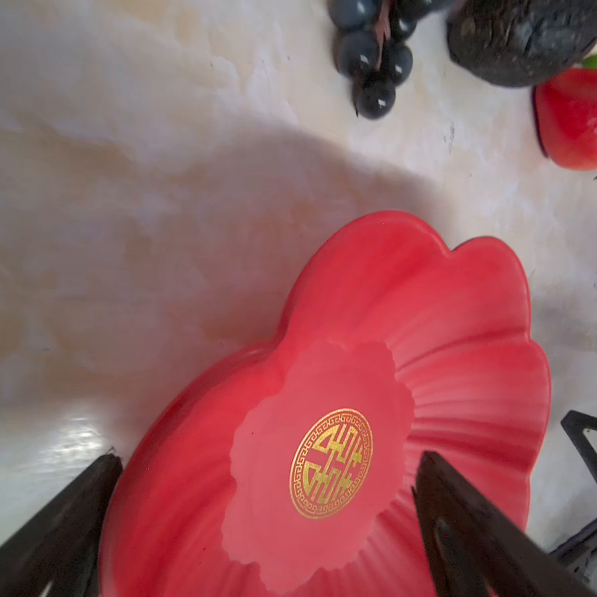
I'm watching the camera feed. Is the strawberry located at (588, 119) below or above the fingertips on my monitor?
above
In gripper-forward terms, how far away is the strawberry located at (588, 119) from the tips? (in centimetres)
roughly 19 centimetres
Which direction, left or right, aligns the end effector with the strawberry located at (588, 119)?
right
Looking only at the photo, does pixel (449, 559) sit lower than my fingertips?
yes
